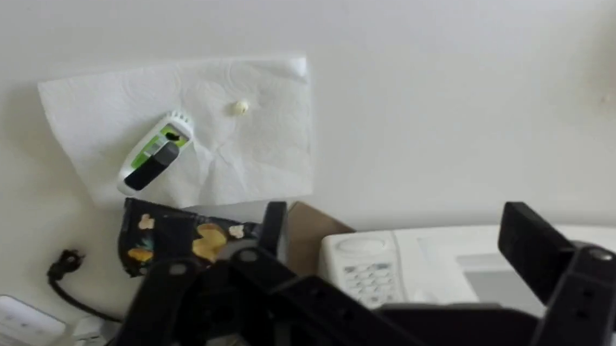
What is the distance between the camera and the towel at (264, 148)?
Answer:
About 0.486 meters.
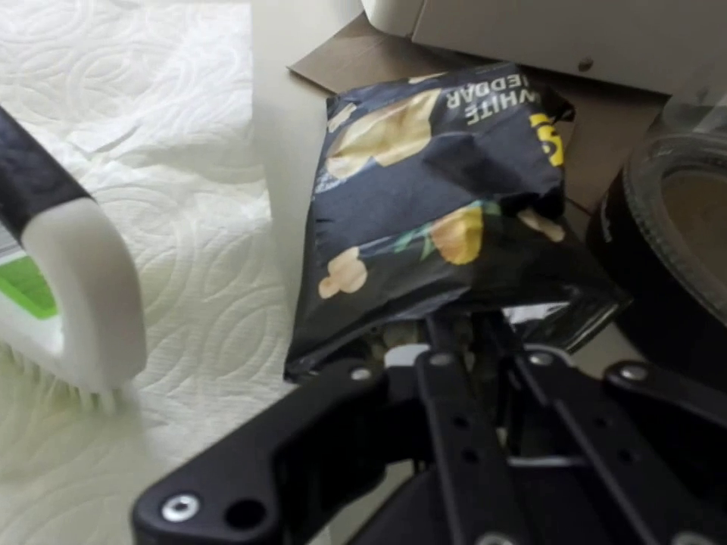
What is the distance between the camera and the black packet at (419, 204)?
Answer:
About 0.174 meters.
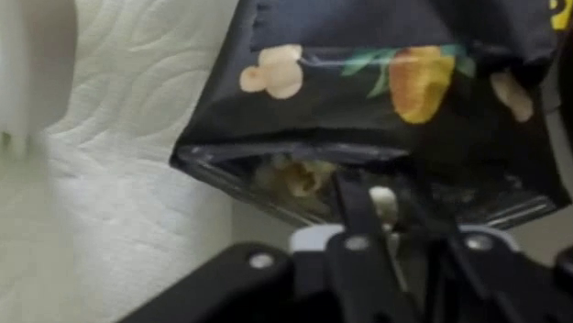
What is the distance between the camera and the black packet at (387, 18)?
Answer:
About 0.176 meters.
